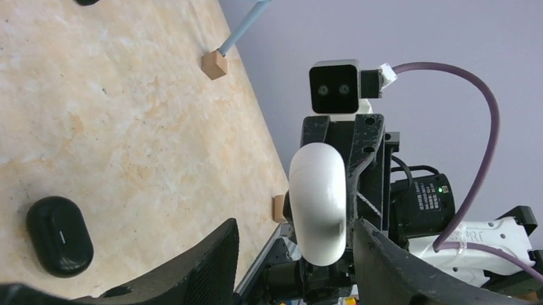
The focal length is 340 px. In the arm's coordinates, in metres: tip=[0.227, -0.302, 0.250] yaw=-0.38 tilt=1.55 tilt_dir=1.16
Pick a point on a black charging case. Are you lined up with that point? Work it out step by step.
Black charging case: at (54, 219)
Spot straight below the gripper: (296, 227)
Error right in the image ≈ -0.003 m
Error up in the image ≈ 0.062 m
Image right, in the arm's axes = (cos(yaw), sin(yaw)) = (cos(-0.38), sin(-0.38)) = (0.929, -0.371)
Image up, in the arm's axes = (-sin(yaw), cos(yaw)) = (0.371, 0.929)
Move = error right · image right + error up · image up = -0.003 · (0.929, -0.371) + 0.062 · (0.371, 0.929) = (0.020, 0.059) m
New position = tip + move = (0.227, -0.302) + (0.020, 0.059) = (0.247, -0.243) m
Distance to move = √(0.020² + 0.059²) = 0.062 m
Lined up (within 0.02 m)? 0.062 ≥ 0.02, so no
